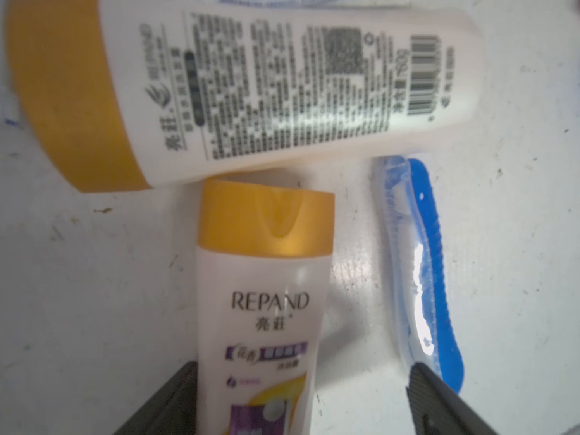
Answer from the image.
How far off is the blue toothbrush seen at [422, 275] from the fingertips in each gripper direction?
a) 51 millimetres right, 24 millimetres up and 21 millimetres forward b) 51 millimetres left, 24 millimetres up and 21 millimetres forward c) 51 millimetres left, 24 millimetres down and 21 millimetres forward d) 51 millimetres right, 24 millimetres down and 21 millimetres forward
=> a) 51 millimetres right, 24 millimetres up and 21 millimetres forward
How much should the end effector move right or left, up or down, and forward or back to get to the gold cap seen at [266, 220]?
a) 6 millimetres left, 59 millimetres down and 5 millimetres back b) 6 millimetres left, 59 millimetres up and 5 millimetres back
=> b) 6 millimetres left, 59 millimetres up and 5 millimetres back
